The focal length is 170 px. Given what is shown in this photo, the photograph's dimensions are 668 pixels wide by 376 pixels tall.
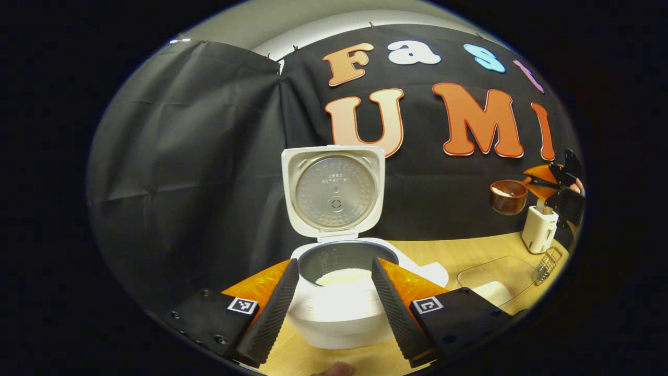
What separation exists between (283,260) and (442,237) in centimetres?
74.6

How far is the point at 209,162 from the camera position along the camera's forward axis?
0.52m

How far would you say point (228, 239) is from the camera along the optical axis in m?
0.56

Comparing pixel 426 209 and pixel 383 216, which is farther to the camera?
pixel 383 216

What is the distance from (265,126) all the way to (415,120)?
0.70 metres

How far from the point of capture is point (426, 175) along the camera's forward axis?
52.3 cm

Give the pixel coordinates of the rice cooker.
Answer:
[342,307]

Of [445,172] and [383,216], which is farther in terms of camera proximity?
[383,216]

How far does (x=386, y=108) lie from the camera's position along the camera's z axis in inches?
20.80

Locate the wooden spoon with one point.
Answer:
(509, 196)

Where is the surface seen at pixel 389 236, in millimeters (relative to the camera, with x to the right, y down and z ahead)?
(249, 235, 679)

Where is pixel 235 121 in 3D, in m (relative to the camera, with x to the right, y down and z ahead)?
(-0.445, -0.355, 0.609)

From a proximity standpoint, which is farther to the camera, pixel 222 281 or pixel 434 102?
pixel 222 281

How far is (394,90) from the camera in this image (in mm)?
494

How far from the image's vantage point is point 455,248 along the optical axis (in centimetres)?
48.2

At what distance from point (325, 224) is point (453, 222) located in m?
0.51

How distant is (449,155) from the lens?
0.45 metres

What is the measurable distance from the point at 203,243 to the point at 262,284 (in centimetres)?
60.9

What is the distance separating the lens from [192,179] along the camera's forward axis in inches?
17.91
